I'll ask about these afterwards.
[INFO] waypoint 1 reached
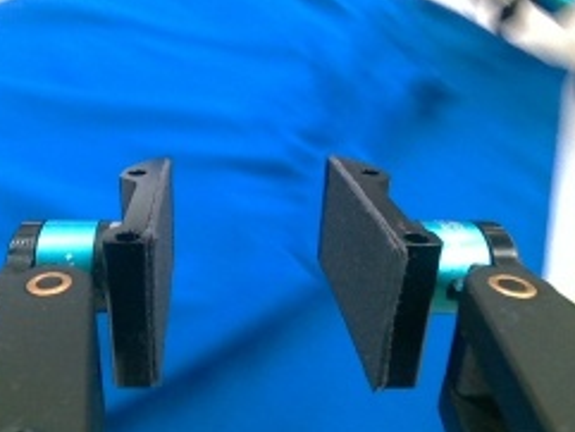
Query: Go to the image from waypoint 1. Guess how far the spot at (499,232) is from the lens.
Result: around 9.2 centimeters
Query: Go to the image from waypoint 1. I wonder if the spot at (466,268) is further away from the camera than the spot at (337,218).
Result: no
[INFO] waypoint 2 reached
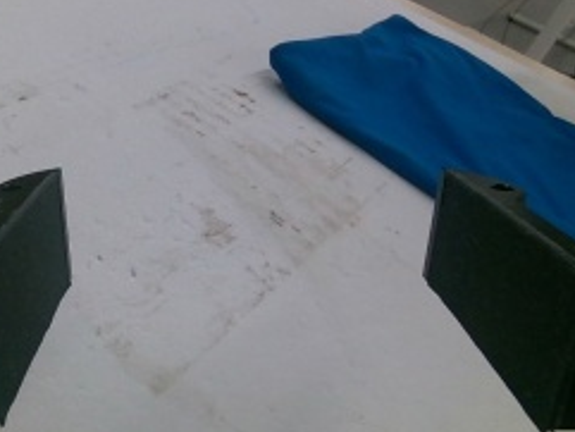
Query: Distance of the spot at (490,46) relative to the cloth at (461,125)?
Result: around 25.3 centimeters
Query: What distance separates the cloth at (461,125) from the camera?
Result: around 34.1 centimeters
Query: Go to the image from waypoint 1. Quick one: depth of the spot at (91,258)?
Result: around 8.1 centimeters
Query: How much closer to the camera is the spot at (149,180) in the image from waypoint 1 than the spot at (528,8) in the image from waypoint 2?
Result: 352.4 centimeters
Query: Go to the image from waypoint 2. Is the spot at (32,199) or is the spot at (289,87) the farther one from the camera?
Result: the spot at (289,87)
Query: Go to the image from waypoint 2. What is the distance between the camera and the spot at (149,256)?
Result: around 19.1 centimeters
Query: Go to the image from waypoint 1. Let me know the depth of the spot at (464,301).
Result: around 7.9 centimeters
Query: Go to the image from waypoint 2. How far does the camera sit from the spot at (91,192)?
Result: around 20.5 centimeters
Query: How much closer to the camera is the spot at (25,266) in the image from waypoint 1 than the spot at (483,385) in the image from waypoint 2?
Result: 12.7 centimeters
